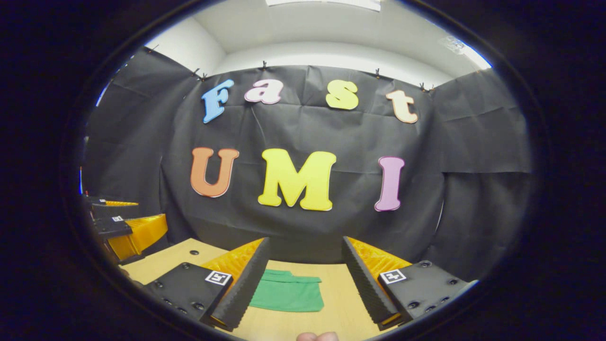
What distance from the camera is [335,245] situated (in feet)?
2.196

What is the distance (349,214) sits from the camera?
0.673m

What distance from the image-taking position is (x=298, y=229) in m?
0.673

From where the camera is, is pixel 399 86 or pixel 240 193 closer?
pixel 240 193

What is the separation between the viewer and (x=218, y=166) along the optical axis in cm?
70.7

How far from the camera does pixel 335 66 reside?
2.667ft

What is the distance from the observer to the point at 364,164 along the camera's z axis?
70.5 centimetres

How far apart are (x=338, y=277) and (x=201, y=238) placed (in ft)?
2.590

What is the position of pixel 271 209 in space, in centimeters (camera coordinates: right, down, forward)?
(-15.6, 18.7, 69.0)

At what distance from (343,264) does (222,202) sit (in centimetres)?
75.3

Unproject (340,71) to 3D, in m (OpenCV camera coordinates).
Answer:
(0.256, -0.818, 0.794)

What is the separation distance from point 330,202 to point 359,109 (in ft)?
2.003

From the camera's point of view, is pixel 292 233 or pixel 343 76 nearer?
pixel 292 233

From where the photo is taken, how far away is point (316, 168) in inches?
28.01

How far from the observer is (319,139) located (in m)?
0.734

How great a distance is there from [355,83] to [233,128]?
832mm

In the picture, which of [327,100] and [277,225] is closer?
[277,225]

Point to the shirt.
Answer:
[286,296]
